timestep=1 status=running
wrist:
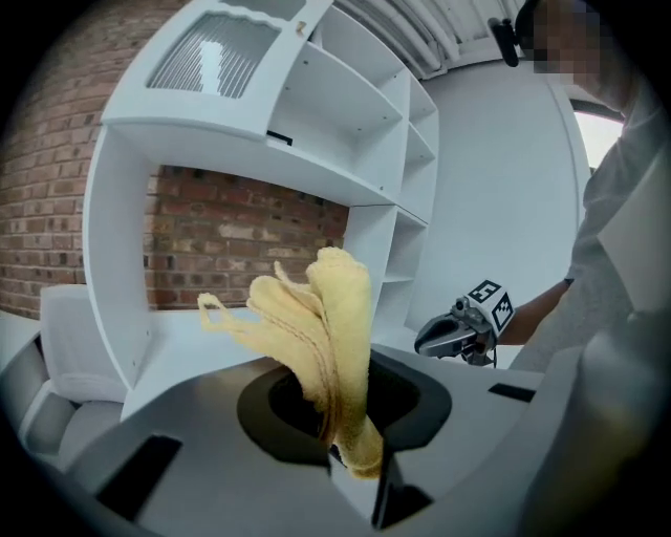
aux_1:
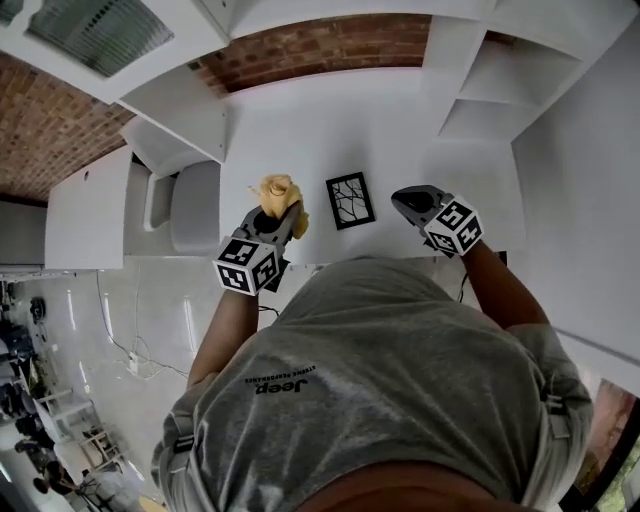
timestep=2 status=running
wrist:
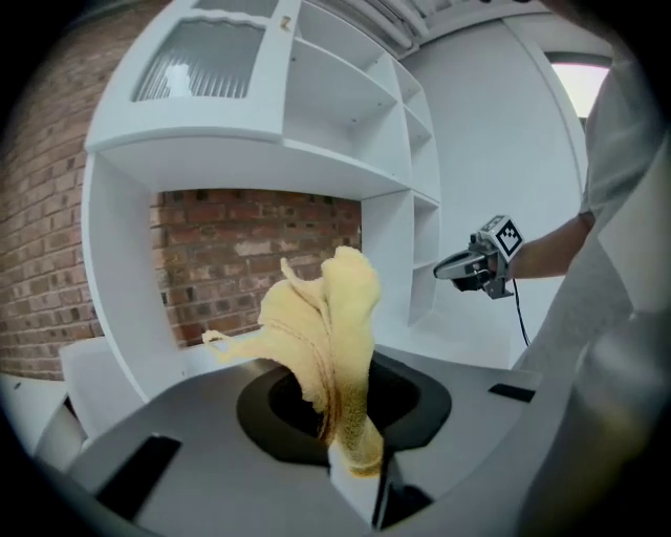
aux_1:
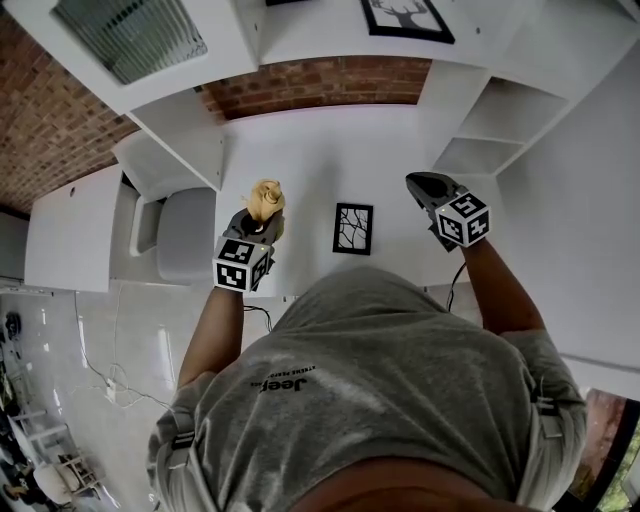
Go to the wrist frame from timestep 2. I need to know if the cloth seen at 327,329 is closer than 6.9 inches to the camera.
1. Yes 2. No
1.
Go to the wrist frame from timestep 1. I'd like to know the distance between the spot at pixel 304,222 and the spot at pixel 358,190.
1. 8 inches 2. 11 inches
2.
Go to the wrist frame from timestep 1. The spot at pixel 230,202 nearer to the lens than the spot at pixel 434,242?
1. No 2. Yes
2.
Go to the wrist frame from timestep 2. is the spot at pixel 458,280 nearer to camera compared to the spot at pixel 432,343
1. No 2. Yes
2.
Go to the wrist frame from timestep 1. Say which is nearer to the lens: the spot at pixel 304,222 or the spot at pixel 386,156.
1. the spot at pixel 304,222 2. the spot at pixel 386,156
2.
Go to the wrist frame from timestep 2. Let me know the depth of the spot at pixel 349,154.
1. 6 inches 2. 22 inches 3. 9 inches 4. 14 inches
2.
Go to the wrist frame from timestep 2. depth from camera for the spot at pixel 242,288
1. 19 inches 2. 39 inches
1.
